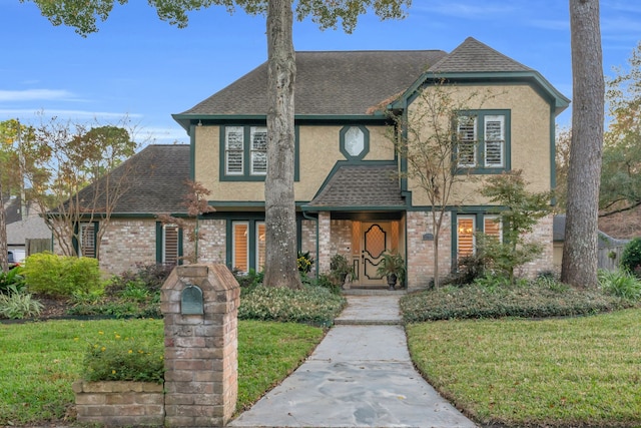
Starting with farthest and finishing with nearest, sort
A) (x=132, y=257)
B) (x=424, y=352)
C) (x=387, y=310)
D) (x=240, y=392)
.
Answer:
(x=132, y=257)
(x=387, y=310)
(x=424, y=352)
(x=240, y=392)

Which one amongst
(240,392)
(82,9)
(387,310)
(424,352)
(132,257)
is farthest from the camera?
(132,257)

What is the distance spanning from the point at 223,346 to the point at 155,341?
4.02m

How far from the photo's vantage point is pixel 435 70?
1645 centimetres

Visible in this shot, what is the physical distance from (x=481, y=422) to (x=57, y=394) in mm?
4162

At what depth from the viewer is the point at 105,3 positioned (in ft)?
54.5

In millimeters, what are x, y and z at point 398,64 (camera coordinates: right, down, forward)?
(2771, -5328, 21328)

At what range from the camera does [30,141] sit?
76.7ft

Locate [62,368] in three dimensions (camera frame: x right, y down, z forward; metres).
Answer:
(-3.13, 1.87, 7.24)

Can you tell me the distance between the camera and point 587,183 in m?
13.9

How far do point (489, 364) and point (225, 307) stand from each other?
3.68 metres

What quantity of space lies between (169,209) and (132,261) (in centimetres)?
209

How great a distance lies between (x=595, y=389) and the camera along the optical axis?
19.6 feet

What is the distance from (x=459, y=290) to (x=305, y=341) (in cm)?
515

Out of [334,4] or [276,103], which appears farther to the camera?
[334,4]

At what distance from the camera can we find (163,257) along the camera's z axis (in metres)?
19.5

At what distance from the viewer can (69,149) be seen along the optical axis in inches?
800

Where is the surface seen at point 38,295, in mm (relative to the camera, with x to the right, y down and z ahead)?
(-6438, 1852, 13641)

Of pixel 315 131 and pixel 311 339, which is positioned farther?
pixel 315 131

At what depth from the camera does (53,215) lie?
1950 centimetres

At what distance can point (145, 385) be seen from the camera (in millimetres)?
5277

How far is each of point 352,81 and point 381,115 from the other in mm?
2755

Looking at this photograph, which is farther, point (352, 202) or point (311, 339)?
point (352, 202)
